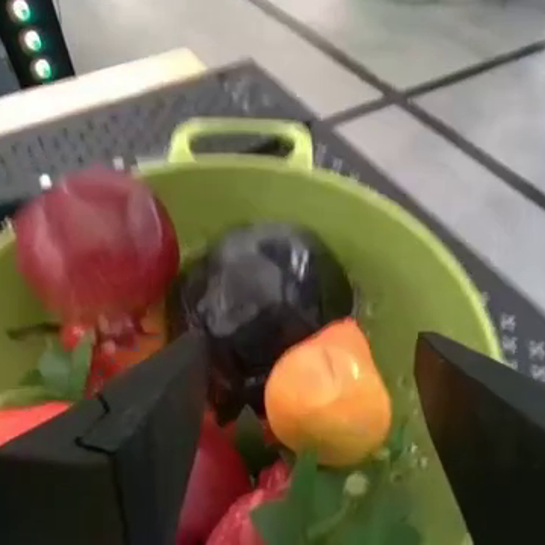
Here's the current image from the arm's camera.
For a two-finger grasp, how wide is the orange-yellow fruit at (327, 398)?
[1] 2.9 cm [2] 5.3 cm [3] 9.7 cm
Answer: [1]
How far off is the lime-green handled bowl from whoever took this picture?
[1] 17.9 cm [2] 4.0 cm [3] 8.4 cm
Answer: [1]
